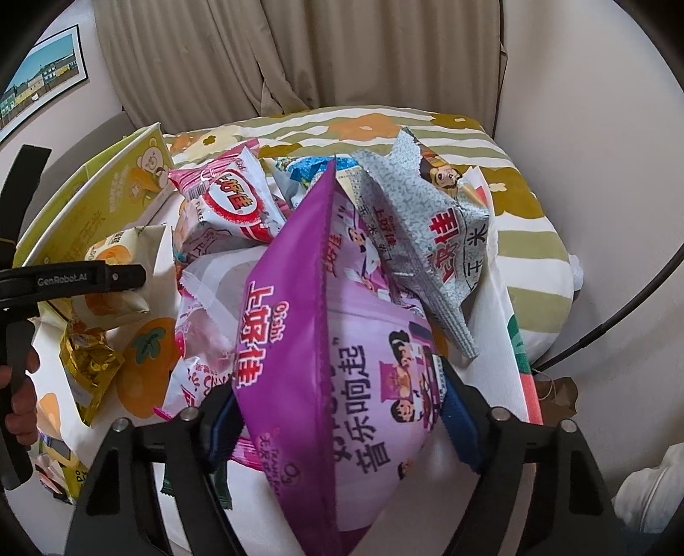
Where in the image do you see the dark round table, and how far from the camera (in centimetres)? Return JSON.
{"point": null, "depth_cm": null}
Does the big purple Oishi snack bag appear closer to the camera than the surface at (401, 81) in this picture? Return JSON.
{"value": true}
What is the distance between the camera and the surface at (438, 486)? Give it in centimetres. Round it. Return JSON.
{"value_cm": 11}
For this image, determine the depth of the surface at (177, 127). Give it in centimetres. Round it. Return JSON.
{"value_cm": 114}
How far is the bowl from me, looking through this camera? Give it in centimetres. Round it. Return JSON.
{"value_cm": null}
